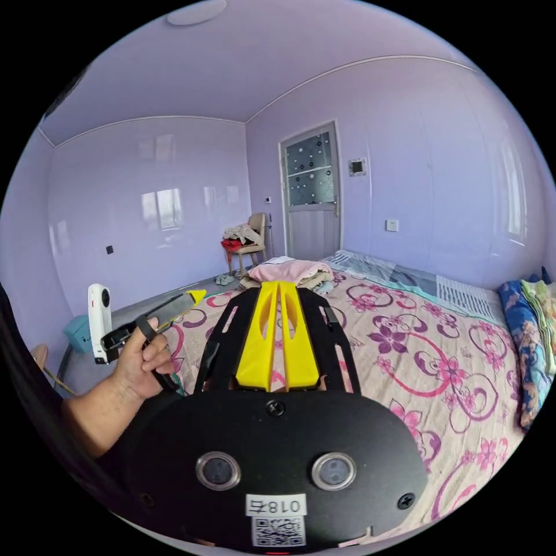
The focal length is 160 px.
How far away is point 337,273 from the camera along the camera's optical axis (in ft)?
3.348

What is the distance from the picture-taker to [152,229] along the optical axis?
5.690ft

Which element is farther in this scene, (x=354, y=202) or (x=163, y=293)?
(x=163, y=293)

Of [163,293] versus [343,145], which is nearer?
[343,145]

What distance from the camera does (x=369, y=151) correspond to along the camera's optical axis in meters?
1.000

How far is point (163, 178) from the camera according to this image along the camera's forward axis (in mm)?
1583

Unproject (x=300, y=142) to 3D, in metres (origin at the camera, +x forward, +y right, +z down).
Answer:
(1.470, 0.234, -1.634)

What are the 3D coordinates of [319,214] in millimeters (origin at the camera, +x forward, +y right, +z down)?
(1667, 430, -760)

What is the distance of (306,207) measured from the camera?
177.3 cm

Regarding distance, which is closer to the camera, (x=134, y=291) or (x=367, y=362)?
(x=367, y=362)

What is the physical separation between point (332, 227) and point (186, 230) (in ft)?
6.395

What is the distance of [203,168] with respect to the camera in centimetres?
189.0

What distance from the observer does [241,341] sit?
0.074 m

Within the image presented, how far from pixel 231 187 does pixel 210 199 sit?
0.398 m

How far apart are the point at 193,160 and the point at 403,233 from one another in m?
2.702

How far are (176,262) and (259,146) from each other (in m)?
2.111

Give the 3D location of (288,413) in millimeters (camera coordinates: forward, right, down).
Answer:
(43, 3, 41)

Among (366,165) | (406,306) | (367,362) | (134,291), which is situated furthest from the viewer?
(134,291)

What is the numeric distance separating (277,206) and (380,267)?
5.186ft

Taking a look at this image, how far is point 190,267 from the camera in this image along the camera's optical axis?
2.244 m

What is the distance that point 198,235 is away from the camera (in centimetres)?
217.5

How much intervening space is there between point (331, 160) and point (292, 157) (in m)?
0.574

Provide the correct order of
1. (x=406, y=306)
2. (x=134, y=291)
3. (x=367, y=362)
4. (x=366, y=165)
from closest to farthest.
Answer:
(x=367, y=362) < (x=406, y=306) < (x=366, y=165) < (x=134, y=291)
